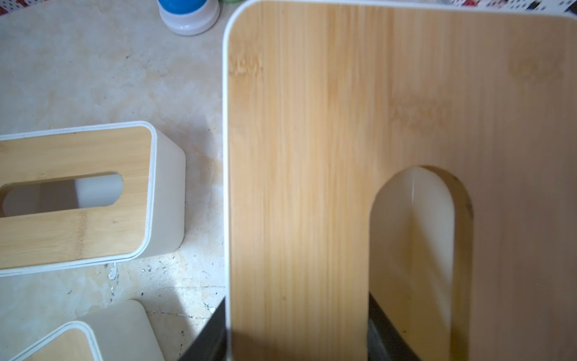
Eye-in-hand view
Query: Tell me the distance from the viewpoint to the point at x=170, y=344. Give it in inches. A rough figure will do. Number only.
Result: 9
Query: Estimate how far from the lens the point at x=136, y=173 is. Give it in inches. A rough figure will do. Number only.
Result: 8
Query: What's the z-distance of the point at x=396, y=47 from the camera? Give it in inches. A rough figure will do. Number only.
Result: 3
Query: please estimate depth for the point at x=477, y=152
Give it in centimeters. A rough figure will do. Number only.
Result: 8
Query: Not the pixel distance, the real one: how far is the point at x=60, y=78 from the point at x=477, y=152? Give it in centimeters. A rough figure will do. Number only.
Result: 47
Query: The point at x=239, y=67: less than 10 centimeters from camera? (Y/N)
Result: Y
